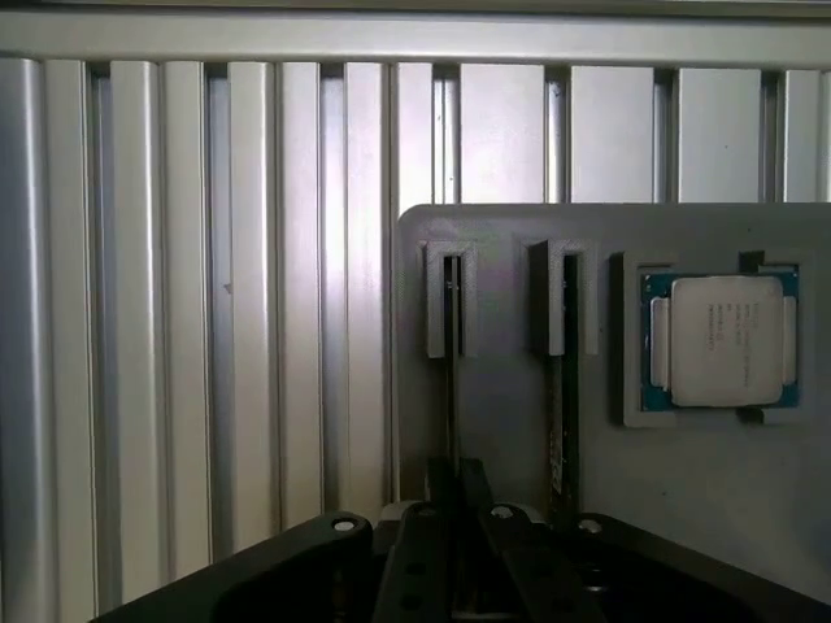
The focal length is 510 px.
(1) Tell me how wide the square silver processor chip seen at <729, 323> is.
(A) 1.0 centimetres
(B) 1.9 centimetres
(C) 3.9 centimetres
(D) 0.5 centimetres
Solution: (C) 3.9 centimetres
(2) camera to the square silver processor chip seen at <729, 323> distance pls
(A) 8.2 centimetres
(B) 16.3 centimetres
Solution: (B) 16.3 centimetres
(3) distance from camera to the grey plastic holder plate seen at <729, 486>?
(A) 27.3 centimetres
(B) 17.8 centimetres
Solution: (B) 17.8 centimetres
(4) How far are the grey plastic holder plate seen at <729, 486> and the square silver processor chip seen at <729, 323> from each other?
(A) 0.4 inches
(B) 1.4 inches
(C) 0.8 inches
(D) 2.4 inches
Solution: (D) 2.4 inches
